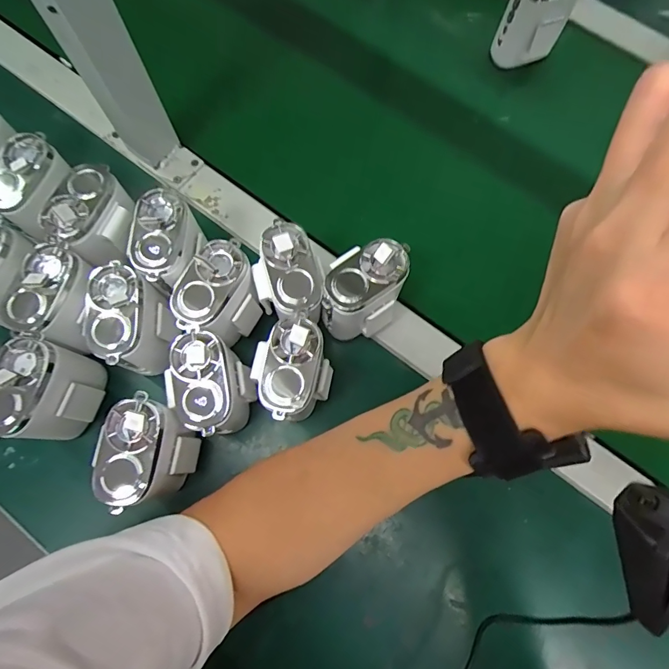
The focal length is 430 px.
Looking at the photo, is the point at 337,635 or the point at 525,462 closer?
the point at 525,462

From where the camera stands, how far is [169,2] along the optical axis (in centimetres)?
35.9

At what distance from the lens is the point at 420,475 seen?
214 mm

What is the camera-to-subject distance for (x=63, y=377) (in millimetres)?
307

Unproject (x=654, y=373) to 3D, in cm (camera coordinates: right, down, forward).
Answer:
(10.5, 1.3, 13.9)

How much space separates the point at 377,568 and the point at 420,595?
0.127ft

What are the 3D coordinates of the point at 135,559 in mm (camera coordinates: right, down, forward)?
(-107, 122, 231)

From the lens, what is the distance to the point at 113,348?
29.7 centimetres

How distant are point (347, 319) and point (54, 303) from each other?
0.706 ft

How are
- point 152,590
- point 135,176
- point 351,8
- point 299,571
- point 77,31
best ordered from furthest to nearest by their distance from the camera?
point 351,8
point 135,176
point 77,31
point 299,571
point 152,590

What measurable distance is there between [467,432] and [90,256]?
0.996 feet

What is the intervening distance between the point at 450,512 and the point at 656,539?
0.188 meters

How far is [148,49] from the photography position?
339 millimetres

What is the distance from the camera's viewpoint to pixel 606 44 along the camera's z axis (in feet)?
1.533

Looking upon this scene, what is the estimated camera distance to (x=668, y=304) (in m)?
0.118

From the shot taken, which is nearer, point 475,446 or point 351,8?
point 475,446

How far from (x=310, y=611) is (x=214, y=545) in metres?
0.130

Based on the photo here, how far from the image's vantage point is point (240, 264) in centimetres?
31.4

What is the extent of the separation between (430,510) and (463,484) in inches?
1.33

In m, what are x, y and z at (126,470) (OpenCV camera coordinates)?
(-0.135, 0.088, 0.276)

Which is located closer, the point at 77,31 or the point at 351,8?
the point at 77,31

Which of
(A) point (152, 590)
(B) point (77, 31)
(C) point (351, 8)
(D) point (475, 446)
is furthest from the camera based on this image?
(C) point (351, 8)

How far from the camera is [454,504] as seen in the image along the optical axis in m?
0.347
